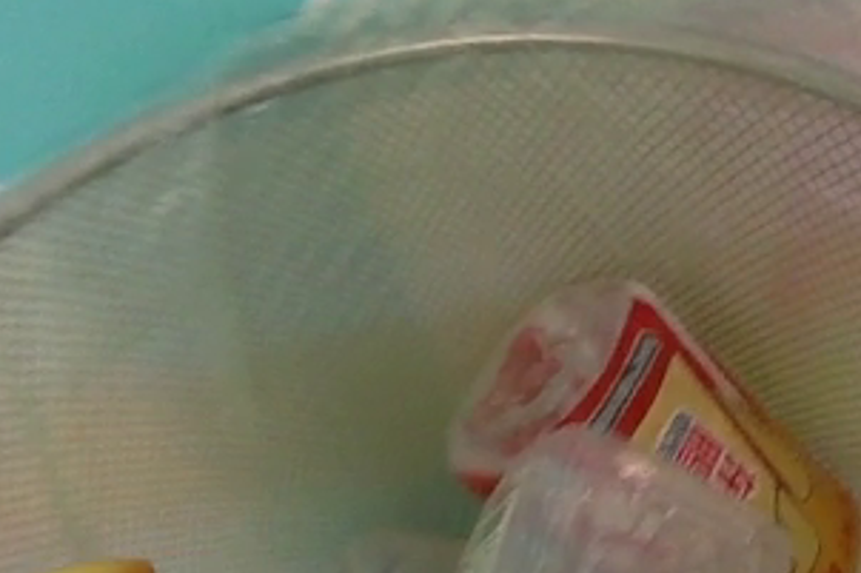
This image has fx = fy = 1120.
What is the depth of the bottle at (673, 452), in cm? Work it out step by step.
Physical size: about 10.6 cm
Edge pixels: (495, 353), (859, 556)
Size in the image = sqrt((859 - 495)^2 + (556 - 353)^2) = 417 px
Depth = focal length * physical size / size in the image = 1120 * 10.6 / 417 = 28.5 cm
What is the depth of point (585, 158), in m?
0.267
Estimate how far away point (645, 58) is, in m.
0.241
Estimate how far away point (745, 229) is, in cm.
26.9
